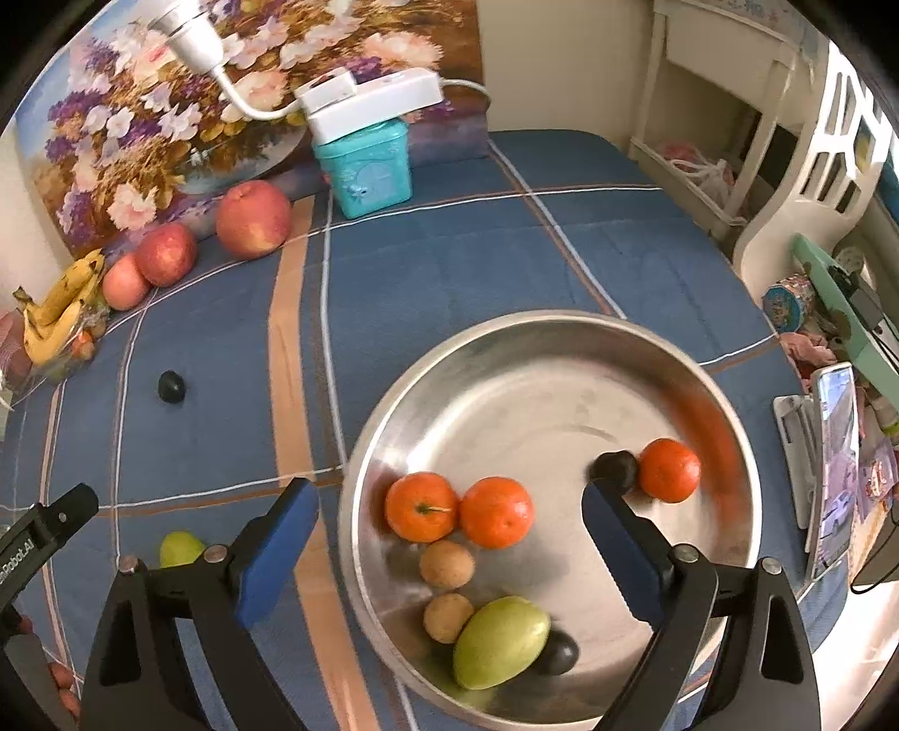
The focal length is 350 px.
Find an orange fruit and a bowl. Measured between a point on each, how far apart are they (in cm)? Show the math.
Orange fruit: pixel (494, 509), depth ≈ 15.0 cm
Bowl: pixel (522, 397), depth ≈ 20.5 cm
Gap in the image plane ≈ 5.5 cm
Depth gap = 20.5 − 15.0 = 5.5 cm
Distance = √(gap in the image plane² + depth gap²) = √(5.5² + 5.5²) = 7.8 cm
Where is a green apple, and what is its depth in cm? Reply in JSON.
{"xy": [504, 638], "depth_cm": 12.1}
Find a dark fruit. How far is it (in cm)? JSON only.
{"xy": [560, 653], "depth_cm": 12.6}
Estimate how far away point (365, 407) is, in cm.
20.8
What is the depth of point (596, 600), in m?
0.152
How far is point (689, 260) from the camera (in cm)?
25.6
